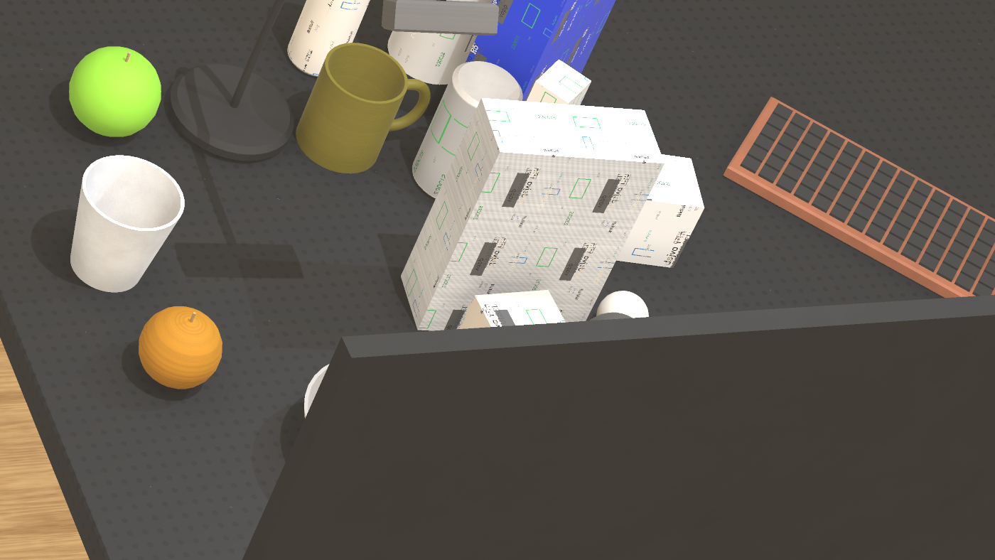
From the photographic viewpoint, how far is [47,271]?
342.4 centimetres

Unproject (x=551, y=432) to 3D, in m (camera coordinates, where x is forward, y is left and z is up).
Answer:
(2.971, -0.039, -0.111)

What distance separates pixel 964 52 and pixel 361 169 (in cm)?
74.4

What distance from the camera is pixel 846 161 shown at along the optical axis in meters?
3.863

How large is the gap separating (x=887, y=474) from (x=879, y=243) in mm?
637

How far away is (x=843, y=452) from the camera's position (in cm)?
314.2

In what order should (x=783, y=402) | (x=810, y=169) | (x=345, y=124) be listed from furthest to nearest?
1. (x=810, y=169)
2. (x=345, y=124)
3. (x=783, y=402)

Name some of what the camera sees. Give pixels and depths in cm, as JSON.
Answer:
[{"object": "box", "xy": [532, 208], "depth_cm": 344.4}, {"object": "cup", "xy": [122, 221], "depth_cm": 345.8}]

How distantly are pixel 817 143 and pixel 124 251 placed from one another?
31.00 inches

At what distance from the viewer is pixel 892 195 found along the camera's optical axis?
3849 millimetres

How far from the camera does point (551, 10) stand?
3572mm

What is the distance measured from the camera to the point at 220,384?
11.148 ft

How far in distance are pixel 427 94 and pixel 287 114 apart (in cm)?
12.7

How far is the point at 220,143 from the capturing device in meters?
3.585

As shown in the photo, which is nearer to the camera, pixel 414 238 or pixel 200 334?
pixel 200 334

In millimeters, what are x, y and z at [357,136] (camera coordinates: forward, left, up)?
(3606, 124, 127)

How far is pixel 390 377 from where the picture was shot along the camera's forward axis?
284.5cm

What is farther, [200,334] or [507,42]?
[507,42]
